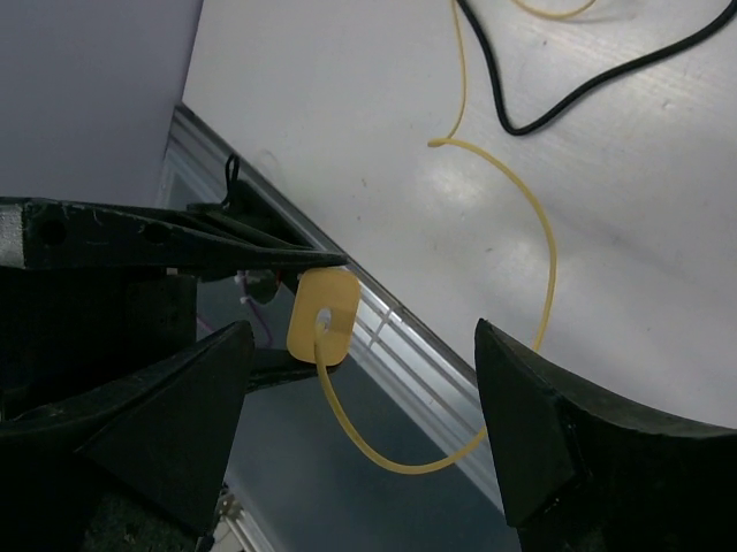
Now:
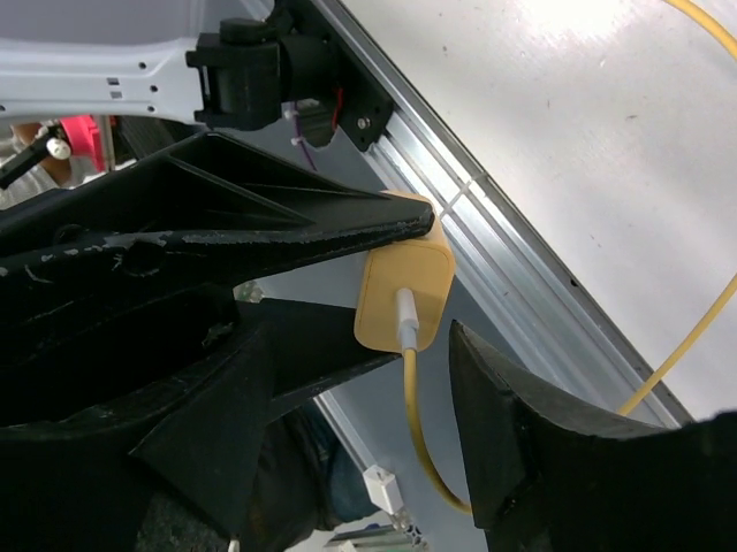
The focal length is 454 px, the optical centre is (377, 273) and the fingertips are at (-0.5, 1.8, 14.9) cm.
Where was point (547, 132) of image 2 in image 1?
[438, 267]
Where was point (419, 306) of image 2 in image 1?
[335, 320]
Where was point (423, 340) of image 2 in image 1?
[339, 352]
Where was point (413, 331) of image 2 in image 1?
[331, 343]
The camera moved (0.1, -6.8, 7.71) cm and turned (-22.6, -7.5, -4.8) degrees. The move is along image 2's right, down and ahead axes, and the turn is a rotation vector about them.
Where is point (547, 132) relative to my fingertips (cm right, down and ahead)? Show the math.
Match in image 1: (438, 267)
Lens distortion: small
Corrected for the turn = (438, 267) rotated by (22.6, 7.5, 4.8) degrees = (517, 83)
Disparity in y = 83 - 132 = -49 px
Pixels from centre = 83 - 273 = -190 px
Depth = (focal length * move down - pixels from centre * move ahead) / disparity = (454 * (-6.8) - (-190) * 7.71) / (-49) = (-3087.2 - (-1464.9)) / (-49) = -1622.3 / (-49) = 33.1 cm
Right of the camera = (x - centre x) * depth / focal length = (547 - 377) * 33.1 / 454 = 12.4 cm
Down from the camera = (y - centre y) * depth / focal length = (132 - 273) * 33.1 / 454 = -10.3 cm
From the fingertips = (right, down, depth) - fingertips = (12.4, -10.3, 33.1) - (-0.5, 1.8, 14.9) = (12.9, -12.1, 18.2) cm
Between the fingers? no
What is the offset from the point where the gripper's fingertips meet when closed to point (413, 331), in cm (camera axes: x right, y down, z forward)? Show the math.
Match in image 1: (331, 343)
Lens distortion: small
Corrected for the turn = (331, 343) rotated by (22.6, 7.5, 4.8) degrees = (393, 160)
Disparity in y = 160 - 331 = -171 px
Pixels from centre = 160 - 273 = -113 px
Depth = (focal length * move down - pixels from centre * move ahead) / disparity = (454 * (-6.8) - (-113) * 7.71) / (-171) = (-3087.2 - (-871.23)) / (-171) = -2215.97 / (-171) = 13.0 cm
Right of the camera = (x - centre x) * depth / focal length = (413 - 377) * 13.0 / 454 = 1.0 cm
Down from the camera = (y - centre y) * depth / focal length = (331 - 273) * 13.0 / 454 = 1.7 cm
From the fingertips = (right, down, depth) - fingertips = (1.0, 1.7, 13.0) - (-0.5, 1.8, 14.9) = (1.5, -0.1, -1.9) cm
Between the fingers? maybe
